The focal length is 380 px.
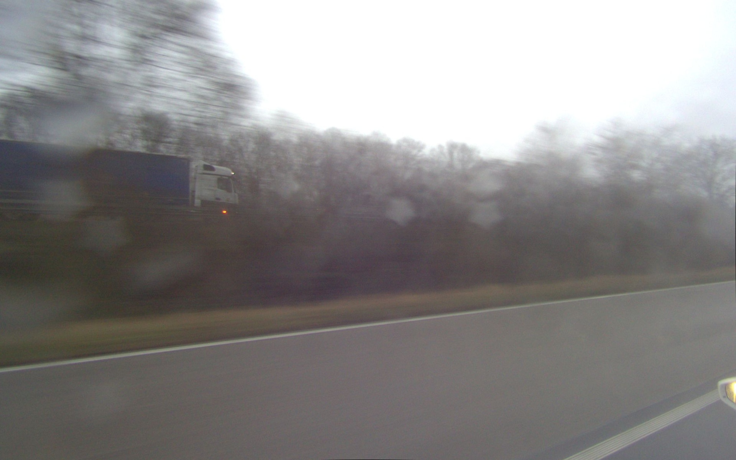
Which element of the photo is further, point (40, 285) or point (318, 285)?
point (318, 285)

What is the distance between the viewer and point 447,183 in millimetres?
13712

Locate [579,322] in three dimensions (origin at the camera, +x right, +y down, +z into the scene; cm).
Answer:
(358, 148, 647)

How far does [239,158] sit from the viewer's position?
10.4 meters

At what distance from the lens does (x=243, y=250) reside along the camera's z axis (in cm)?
986

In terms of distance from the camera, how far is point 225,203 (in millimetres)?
9877

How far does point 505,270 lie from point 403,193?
615 centimetres

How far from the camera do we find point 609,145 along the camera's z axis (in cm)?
1863

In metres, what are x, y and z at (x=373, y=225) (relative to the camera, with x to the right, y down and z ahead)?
(0.08, -0.21, 12.42)

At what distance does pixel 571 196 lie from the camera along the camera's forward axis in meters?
19.1

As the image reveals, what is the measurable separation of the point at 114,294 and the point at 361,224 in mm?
6421

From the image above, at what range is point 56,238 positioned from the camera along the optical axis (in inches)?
338

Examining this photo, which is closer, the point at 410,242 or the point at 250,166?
the point at 250,166

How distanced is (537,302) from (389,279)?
4245 mm

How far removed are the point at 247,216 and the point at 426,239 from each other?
582cm

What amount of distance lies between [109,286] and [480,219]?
449 inches

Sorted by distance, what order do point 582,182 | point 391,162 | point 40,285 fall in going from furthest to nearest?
point 582,182, point 391,162, point 40,285

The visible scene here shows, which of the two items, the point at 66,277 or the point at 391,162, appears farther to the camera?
the point at 391,162

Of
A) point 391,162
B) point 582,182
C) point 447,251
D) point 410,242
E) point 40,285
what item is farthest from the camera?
point 582,182

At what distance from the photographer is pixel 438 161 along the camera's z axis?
44.7 ft

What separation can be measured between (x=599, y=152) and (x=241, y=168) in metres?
17.7

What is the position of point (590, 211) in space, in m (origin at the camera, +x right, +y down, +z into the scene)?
(10.54, -0.97, 18.09)

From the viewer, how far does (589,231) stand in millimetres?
18103
